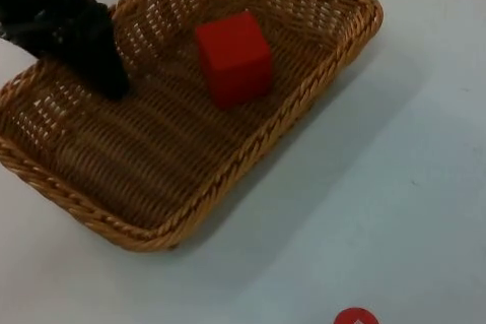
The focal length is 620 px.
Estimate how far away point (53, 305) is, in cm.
44.6
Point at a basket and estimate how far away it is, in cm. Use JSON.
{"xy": [138, 167], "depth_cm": 48.7}
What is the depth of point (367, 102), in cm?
53.3
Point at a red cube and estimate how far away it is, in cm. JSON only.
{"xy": [233, 46], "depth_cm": 47.6}
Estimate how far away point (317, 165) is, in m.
0.50
